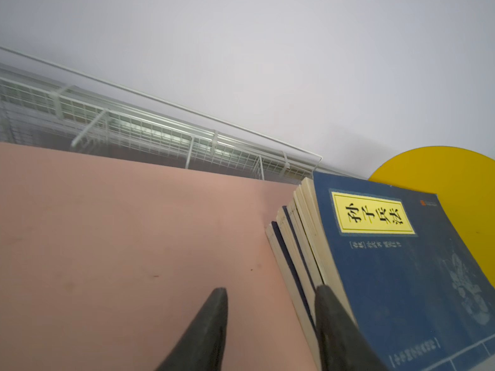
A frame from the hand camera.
Keeping the gripper fixed, to line up with it the yellow label would have to be pushed in this view to the left.
Seen from the camera, the offset of the yellow label at 365,214 from the navy book at 430,313 is 3.1 cm left, 5.9 cm up and 2.9 cm forward.
